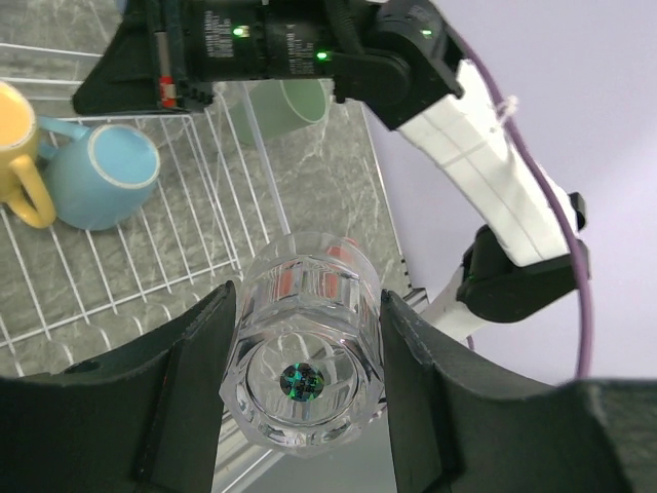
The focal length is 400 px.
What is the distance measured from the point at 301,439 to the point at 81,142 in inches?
12.00

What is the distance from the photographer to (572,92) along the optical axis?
69.0 cm

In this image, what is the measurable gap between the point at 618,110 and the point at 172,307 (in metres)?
0.755

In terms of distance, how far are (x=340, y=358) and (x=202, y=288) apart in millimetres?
420

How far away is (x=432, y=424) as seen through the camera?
0.074 metres

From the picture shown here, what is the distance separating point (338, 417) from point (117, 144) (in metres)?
0.303

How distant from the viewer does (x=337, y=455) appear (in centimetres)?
63.4

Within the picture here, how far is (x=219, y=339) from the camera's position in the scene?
0.378ft

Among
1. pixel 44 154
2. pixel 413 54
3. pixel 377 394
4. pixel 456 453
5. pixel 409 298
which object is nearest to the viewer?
pixel 456 453

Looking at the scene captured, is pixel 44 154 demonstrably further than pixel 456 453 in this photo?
Yes

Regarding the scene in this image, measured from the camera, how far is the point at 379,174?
88.7 centimetres

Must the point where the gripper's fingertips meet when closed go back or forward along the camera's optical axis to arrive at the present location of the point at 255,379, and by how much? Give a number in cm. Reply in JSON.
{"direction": "back", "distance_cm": 2.9}

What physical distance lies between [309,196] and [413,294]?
37.0 cm

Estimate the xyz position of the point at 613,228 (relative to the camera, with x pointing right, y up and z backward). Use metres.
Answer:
(0.505, 0.036, -0.701)

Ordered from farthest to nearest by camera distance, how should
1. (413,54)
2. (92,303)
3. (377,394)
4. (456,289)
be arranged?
(456,289)
(92,303)
(413,54)
(377,394)

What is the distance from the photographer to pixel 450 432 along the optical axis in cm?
6.4

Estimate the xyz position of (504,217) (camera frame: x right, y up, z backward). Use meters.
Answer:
(0.150, 0.027, -0.338)

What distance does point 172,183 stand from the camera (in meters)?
0.500

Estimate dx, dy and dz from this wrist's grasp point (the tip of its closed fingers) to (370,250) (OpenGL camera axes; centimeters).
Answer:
(9.1, 1.6, -65.4)

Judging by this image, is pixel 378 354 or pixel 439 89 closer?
pixel 378 354

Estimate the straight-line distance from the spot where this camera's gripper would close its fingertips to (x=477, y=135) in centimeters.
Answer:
20.6

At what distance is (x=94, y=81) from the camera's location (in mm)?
300

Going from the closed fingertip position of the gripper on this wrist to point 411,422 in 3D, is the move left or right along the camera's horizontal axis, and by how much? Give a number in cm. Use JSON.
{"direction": "right", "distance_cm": 2.6}

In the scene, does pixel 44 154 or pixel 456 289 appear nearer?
pixel 44 154

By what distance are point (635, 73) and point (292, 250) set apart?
29.79 inches

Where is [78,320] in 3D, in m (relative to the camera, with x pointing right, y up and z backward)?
(-0.247, -0.071, -0.395)

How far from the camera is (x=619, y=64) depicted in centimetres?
64.7
